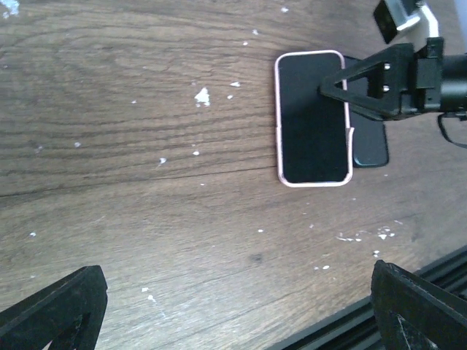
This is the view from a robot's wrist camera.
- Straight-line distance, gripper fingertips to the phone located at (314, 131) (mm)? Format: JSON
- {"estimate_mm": 249}
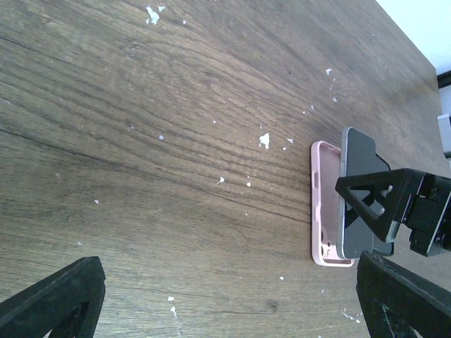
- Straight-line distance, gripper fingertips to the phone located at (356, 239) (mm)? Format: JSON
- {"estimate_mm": 256}
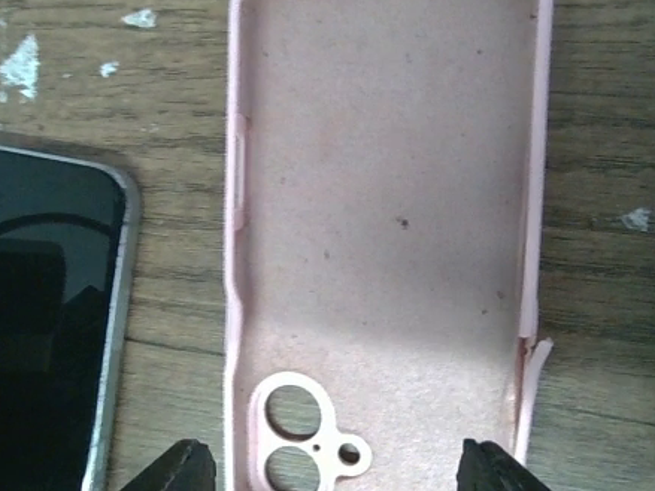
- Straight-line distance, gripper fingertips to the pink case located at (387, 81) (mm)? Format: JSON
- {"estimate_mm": 98}
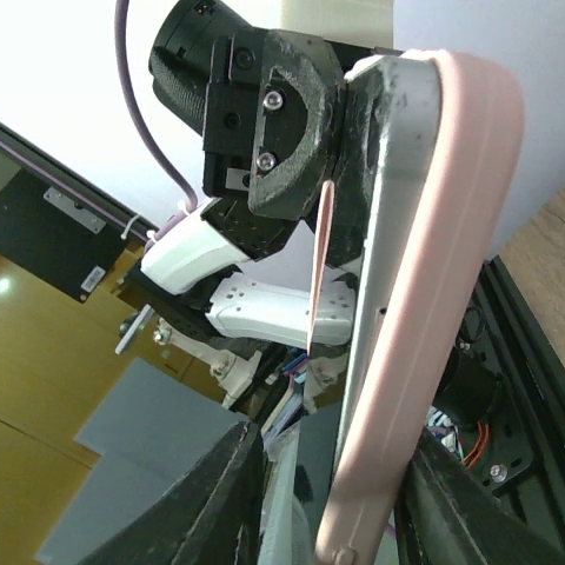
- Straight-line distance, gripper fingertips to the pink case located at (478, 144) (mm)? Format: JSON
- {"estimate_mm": 66}
